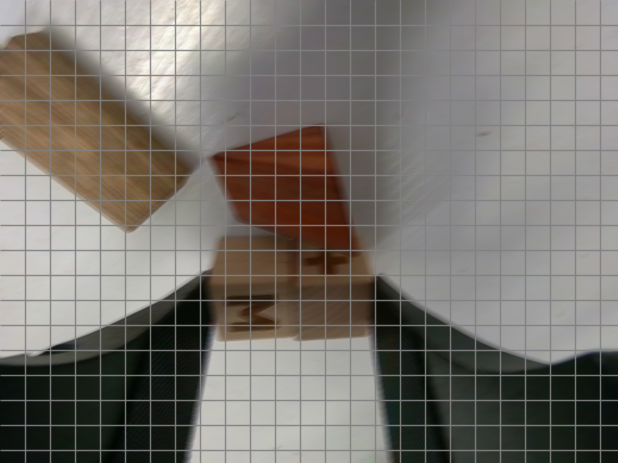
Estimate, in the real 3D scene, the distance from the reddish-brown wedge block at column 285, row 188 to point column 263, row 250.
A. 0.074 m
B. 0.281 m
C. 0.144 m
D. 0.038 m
D
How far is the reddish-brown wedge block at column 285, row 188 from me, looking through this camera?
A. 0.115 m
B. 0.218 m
A
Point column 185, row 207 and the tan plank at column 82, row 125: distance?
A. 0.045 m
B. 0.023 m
A
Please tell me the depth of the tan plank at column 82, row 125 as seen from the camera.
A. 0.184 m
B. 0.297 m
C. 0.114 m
C
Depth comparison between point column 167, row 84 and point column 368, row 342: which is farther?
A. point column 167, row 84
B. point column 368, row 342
B
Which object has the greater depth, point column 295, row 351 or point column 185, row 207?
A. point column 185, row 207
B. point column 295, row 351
B
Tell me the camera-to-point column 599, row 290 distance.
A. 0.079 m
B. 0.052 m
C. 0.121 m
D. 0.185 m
D
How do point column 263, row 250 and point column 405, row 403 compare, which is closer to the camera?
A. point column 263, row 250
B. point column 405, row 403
B
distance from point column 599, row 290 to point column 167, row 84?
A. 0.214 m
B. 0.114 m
A
